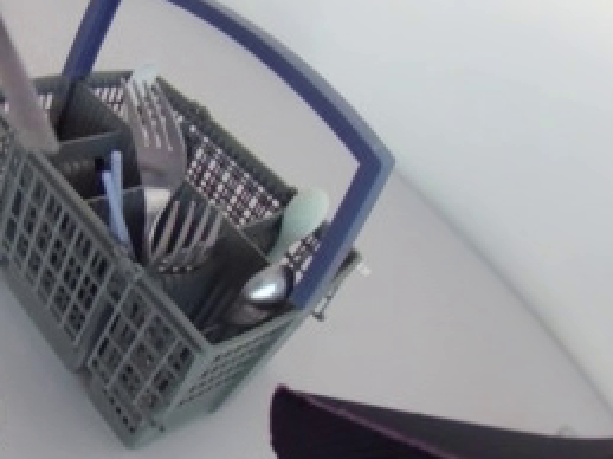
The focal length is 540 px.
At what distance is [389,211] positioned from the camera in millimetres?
704

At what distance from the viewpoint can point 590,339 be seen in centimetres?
70.0

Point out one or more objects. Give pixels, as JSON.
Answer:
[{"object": "fork", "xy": [157, 136]}]

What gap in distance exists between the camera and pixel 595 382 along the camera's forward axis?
0.701 metres

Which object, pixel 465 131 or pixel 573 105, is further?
pixel 465 131

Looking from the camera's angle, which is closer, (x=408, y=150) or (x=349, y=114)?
(x=349, y=114)

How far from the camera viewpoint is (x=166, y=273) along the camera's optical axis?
267 millimetres

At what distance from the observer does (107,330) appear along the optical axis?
0.840 feet

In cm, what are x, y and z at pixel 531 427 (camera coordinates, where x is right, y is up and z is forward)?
(26.2, -20.4, 53.4)

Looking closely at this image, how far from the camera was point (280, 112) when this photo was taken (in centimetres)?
76.6

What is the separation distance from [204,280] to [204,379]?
5.7 centimetres

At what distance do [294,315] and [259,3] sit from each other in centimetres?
75.5

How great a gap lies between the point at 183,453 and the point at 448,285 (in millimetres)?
427

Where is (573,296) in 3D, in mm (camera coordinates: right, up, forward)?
(394, -86, 707)

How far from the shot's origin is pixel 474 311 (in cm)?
63.5

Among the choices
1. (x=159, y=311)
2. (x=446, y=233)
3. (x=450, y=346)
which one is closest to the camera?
(x=159, y=311)

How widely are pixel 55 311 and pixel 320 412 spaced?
24.6cm

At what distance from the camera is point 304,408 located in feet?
0.317
